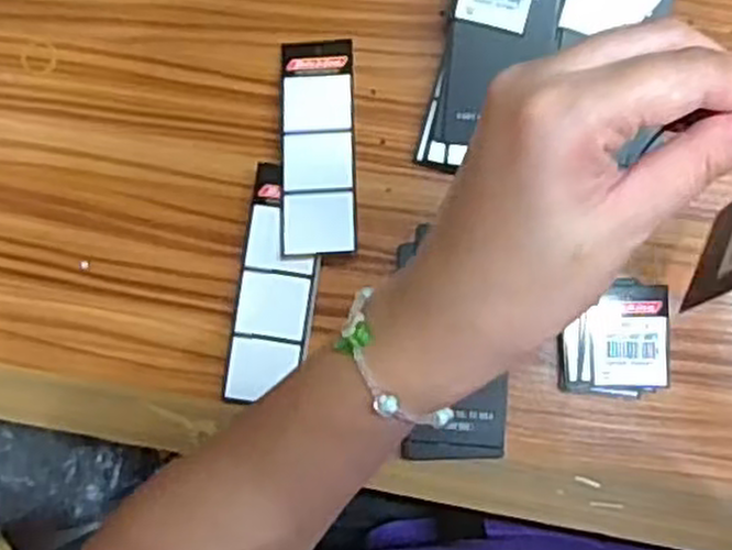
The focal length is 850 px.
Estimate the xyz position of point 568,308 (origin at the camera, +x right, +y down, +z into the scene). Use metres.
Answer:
(0.058, 0.010, 0.240)

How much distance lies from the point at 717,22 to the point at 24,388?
40.6cm

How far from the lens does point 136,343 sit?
1.488 ft

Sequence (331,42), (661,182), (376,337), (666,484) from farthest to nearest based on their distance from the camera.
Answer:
(331,42) > (666,484) > (376,337) > (661,182)

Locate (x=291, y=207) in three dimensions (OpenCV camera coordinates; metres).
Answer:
(-0.036, -0.033, 0.423)

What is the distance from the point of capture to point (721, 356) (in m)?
0.415

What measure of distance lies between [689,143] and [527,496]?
0.249 metres

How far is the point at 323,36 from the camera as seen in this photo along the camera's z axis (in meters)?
0.456

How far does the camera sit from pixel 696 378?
0.415m

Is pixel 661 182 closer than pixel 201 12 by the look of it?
Yes

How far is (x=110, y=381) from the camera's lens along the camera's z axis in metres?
0.455

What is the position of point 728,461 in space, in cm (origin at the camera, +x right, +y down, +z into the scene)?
(18.0, 9.3, 41.0)

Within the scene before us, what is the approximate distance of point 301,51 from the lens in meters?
0.452

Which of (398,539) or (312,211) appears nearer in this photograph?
(312,211)

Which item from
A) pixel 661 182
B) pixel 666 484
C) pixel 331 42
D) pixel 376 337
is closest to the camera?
pixel 661 182

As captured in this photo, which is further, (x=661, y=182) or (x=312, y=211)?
(x=312, y=211)

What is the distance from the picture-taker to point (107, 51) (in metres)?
0.472

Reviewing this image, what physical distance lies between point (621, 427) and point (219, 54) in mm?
288

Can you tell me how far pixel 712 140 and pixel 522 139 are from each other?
5.3cm

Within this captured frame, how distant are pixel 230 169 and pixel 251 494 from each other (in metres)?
0.210

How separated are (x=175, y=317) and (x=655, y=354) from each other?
9.65 inches

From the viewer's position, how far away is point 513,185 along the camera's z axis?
224mm

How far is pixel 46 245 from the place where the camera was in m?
0.468
